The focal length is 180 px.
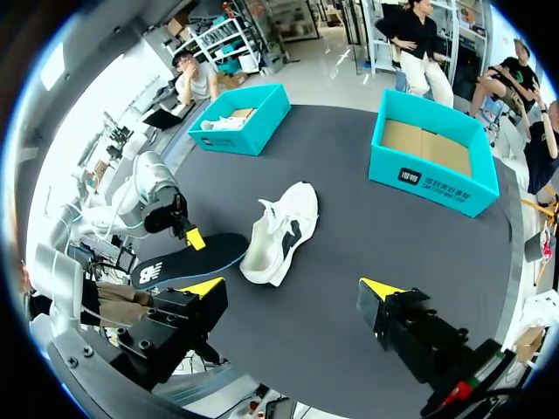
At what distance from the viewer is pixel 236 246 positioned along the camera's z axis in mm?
354

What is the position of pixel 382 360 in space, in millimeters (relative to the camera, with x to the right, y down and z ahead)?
(213, 351, 296)

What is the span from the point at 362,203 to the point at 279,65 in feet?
11.641

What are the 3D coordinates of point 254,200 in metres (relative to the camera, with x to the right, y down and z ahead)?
(-0.123, -0.046, 0.574)

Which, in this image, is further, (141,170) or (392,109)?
(392,109)

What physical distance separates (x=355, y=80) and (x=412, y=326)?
2814 mm

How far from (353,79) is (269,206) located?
2.629m

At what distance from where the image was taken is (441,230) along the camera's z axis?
0.371 meters

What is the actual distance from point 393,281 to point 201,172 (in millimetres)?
815

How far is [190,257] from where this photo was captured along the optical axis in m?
0.300

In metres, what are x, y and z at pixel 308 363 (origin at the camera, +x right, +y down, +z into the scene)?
(0.038, 0.368, 0.343)

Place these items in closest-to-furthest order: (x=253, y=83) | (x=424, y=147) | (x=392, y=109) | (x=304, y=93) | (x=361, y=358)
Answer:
(x=361, y=358) < (x=424, y=147) < (x=392, y=109) < (x=304, y=93) < (x=253, y=83)

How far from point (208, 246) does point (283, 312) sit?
9.69 inches

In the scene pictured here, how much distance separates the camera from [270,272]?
15.55 inches

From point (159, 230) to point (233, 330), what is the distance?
1.099ft

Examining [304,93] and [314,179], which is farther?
[304,93]

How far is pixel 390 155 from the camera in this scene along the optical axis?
14.31 inches

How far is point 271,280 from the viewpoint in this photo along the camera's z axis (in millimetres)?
434

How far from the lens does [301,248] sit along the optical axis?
0.469 metres

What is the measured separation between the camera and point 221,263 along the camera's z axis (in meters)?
0.311

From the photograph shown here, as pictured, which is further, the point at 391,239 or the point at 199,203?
the point at 199,203

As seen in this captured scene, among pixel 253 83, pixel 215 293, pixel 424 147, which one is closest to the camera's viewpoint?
pixel 215 293

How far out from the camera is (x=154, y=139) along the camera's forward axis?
1.223 meters
